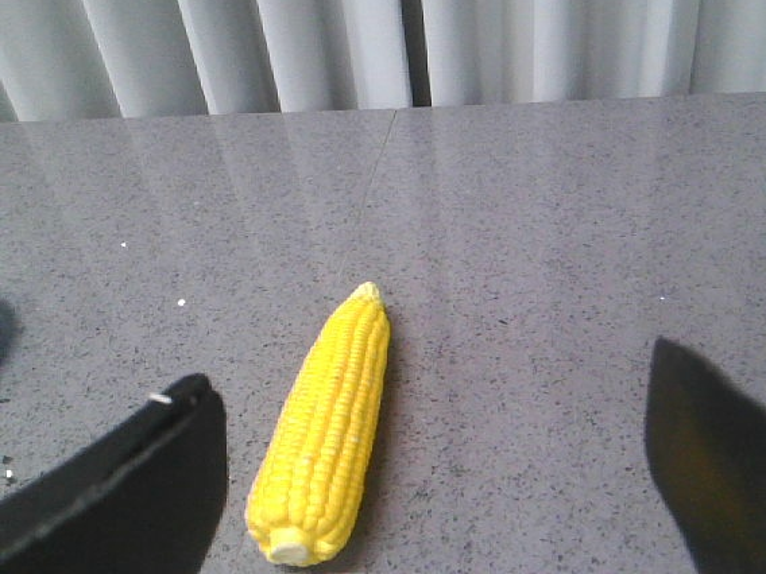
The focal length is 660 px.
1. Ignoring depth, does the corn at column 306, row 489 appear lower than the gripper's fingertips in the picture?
Yes.
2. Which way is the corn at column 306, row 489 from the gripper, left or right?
Going by the photo, left.
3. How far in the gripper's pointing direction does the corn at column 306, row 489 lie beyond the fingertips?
Still 13.2 cm.
